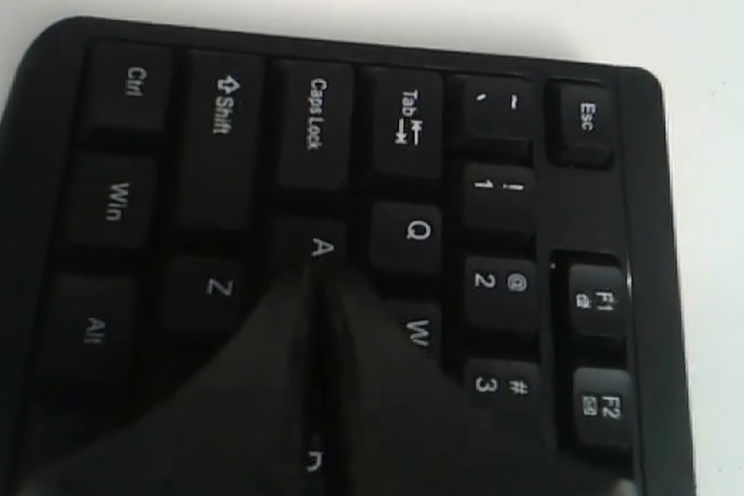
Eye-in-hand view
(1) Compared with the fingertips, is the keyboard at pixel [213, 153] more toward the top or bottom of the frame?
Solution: The keyboard at pixel [213, 153] is nearer the top of the frame than the fingertips.
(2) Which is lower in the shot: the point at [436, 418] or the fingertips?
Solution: In the shot, the point at [436, 418] appears lower than the fingertips.
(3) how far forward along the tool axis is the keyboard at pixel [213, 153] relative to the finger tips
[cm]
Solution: Roughly 3.0 cm ahead of the tips.
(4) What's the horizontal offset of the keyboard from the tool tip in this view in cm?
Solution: 2.0 cm left, roughly.
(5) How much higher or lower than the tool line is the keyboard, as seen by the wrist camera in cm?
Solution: Shift 2.5 cm up to line up.
